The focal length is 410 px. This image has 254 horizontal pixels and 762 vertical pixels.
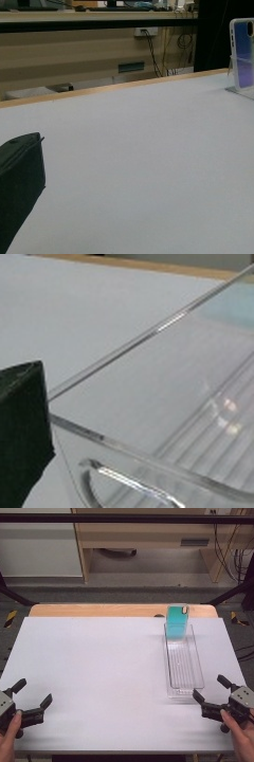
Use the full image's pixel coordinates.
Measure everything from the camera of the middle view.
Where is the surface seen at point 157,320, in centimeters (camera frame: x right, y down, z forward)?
(3.2, -6.0, 40.2)

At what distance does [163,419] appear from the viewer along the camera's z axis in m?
0.237

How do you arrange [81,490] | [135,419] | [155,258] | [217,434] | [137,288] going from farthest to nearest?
[155,258] > [137,288] > [217,434] > [135,419] > [81,490]

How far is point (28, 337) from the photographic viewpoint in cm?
40.6

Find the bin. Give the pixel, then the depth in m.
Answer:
(217, 408), 0.263 m

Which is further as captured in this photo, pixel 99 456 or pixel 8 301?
pixel 8 301

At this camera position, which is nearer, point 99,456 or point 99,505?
point 99,456

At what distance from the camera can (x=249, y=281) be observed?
0.281m

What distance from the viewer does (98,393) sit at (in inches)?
7.45

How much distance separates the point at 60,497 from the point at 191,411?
0.093m

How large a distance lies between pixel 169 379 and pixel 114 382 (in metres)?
0.045

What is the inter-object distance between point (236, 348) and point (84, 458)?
175 millimetres

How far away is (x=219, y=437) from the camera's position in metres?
0.238

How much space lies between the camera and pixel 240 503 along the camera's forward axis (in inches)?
4.35

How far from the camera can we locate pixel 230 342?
28.1 centimetres

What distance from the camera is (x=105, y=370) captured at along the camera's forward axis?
189 mm

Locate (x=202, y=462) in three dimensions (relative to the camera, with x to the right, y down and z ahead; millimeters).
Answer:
(42, 45, 224)

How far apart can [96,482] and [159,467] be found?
7.1 centimetres
